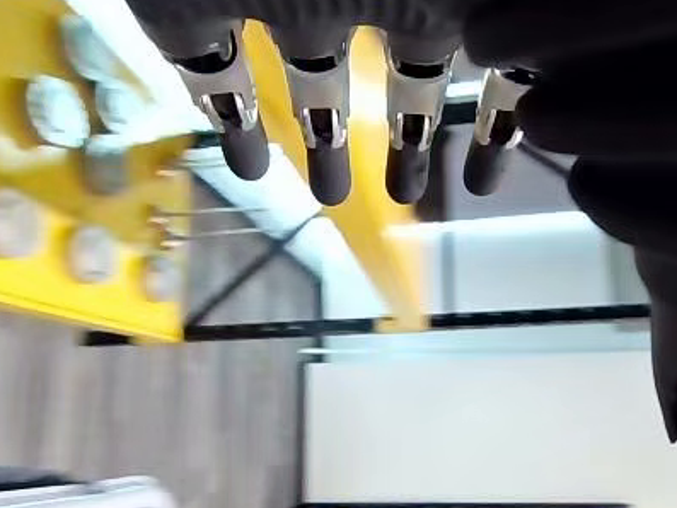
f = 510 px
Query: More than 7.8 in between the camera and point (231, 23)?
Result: no
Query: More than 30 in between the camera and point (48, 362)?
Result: yes
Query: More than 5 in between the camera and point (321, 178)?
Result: yes
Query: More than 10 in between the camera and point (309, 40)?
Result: no
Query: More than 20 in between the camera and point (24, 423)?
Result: yes
